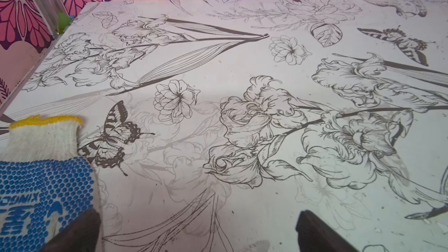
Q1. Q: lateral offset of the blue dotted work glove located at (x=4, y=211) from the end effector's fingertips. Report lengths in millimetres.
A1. Probably 156 mm left.

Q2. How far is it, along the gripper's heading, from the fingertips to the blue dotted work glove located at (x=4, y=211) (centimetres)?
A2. Roughly 4.6 cm.

